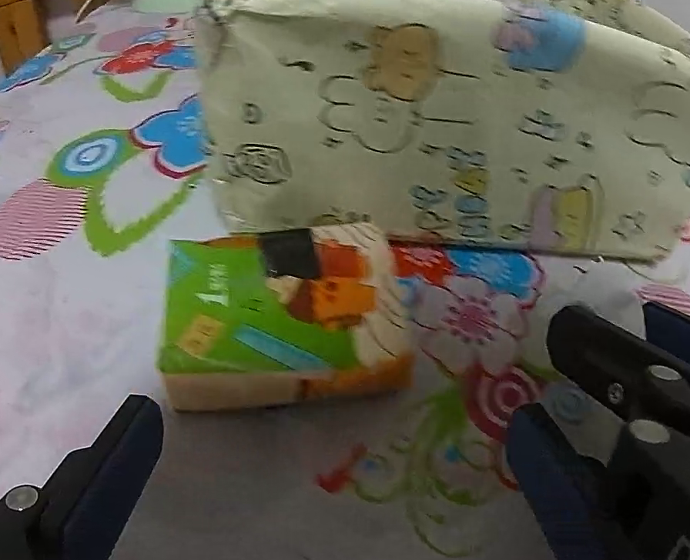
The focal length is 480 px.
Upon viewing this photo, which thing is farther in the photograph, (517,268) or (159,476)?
(517,268)

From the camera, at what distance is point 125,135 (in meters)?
0.24

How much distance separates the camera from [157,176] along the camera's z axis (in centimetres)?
21.1

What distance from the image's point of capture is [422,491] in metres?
0.12

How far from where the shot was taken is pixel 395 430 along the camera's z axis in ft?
0.44

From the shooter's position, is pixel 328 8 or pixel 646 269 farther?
pixel 646 269

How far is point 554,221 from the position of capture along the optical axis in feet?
0.55

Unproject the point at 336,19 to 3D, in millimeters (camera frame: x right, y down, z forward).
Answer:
(-2, -69, 112)

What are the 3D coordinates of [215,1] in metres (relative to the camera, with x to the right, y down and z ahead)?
(-0.034, -0.075, 0.108)

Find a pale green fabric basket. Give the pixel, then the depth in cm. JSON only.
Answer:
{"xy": [450, 120], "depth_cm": 13.7}

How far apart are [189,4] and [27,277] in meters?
0.36

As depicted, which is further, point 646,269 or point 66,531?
point 646,269

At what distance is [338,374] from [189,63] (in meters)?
0.28

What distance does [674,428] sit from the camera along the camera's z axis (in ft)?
0.22

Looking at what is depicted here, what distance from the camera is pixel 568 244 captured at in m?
0.17

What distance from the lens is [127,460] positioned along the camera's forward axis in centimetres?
8.8

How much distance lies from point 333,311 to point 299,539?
0.07m

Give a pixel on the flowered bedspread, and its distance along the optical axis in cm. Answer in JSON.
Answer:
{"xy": [19, 320], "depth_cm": 15.0}

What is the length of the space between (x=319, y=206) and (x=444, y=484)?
0.330 ft
